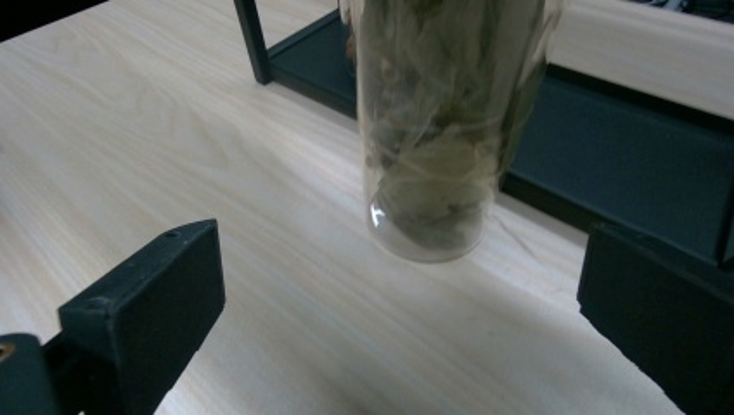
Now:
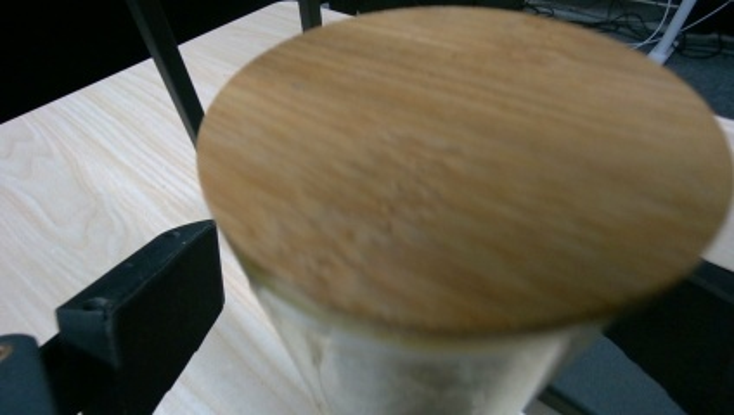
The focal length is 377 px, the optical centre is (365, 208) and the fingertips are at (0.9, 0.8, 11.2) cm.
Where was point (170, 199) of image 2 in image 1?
[211, 81]
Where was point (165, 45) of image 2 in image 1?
out of view
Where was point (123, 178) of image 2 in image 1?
[165, 66]
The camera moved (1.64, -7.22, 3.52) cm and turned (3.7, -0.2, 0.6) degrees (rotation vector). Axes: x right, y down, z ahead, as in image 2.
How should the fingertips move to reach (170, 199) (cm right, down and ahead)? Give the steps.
In image 1: (211, 81)
Lens distortion: small
With the camera's turn undone = (211, 81) rotated by (-3.7, 0.2, -0.6) degrees = (214, 109)
Parallax in y = 109 - 199 = -90 px
Pixels from centre = 109 - 208 = -99 px
Depth = (focal length * move down - pixels from centre * move ahead) / parallax = (377 * (-7.22) - (-99) * 3.52) / (-90) = (-2721.94 - (-348.48)) / (-90) = -2373.46 / (-90) = 26.4 cm
Right of the camera = (x - centre x) * depth / focal length = (170 - 365) * 26.4 / 377 = -13.7 cm
Down from the camera = (y - centre y) * depth / focal length = (199 - 208) * 26.4 / 377 = -0.6 cm
From the fingertips = (right, down, depth) - fingertips = (-13.7, -0.6, 26.4) - (0.9, 0.8, 11.2) = (-14.6, -1.4, 15.2) cm
Would closing now pinch that exact spot? no
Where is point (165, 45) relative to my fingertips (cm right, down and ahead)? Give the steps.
In image 1: out of view, so can't triangulate
Depth ≈ 16.9 cm
Right of the camera ≈ -9.1 cm
Down from the camera ≈ -7.4 cm
From the fingertips = (right, down, depth) - fingertips = (-9.1, -7.4, 16.9) - (0.9, 0.8, 11.2) = (-10.0, -8.2, 5.7) cm
Would closing now pinch that exact spot? no
